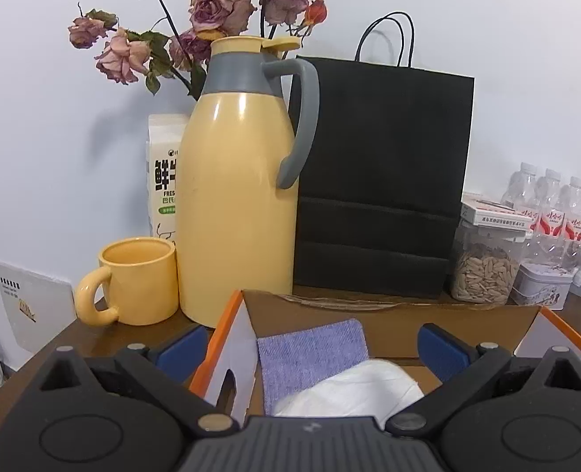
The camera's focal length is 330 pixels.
The point at (467, 35) is at a depth of 44 cm.
Comparing the point at (209, 370) with the point at (339, 185), the object at greater depth is the point at (339, 185).
Measured from the camera, the point at (574, 113) is 43 cm away.
Of the two, the point at (128, 171) and the point at (163, 161), the one nearest the camera is the point at (163, 161).
